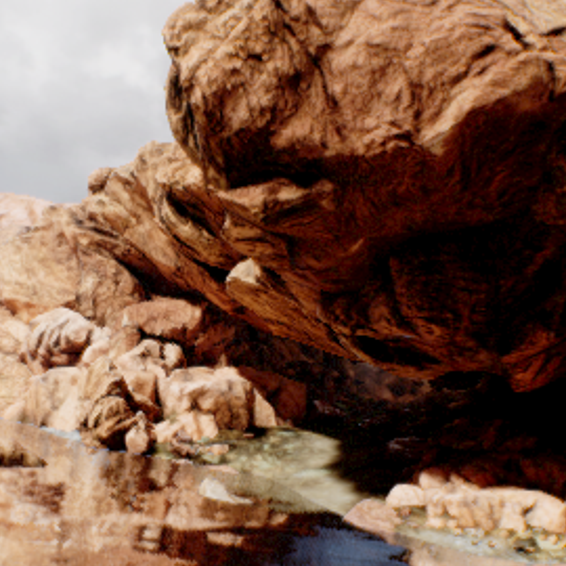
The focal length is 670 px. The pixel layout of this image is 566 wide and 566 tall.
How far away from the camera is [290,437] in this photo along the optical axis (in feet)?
217

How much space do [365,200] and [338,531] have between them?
19.3m

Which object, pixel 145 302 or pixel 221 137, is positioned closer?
pixel 221 137

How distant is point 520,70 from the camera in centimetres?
3627

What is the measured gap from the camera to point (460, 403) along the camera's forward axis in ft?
229

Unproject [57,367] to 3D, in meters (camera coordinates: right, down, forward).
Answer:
(-25.50, 9.58, 71.92)

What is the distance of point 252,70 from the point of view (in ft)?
127

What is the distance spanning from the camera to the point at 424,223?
138 feet

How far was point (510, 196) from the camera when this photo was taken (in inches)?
1591

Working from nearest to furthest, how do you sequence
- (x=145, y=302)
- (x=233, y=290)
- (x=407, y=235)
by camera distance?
(x=407, y=235) → (x=233, y=290) → (x=145, y=302)

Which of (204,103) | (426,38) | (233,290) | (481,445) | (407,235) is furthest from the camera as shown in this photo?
(233,290)

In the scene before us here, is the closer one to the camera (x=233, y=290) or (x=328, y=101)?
(x=328, y=101)

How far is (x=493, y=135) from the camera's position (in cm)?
3692

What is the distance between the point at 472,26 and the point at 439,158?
6645mm

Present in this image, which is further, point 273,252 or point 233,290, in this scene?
point 233,290

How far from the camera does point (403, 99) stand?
3620 cm

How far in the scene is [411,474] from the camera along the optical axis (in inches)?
2032

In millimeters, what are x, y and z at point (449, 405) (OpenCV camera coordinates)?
(15988, 12436, 69546)

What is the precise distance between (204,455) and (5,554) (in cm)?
3717

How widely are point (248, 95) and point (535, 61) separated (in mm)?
14328

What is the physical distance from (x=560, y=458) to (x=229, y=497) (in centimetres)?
2238

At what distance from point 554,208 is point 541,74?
7960mm

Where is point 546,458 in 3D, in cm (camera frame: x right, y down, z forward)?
(1733, 1204, 4812)
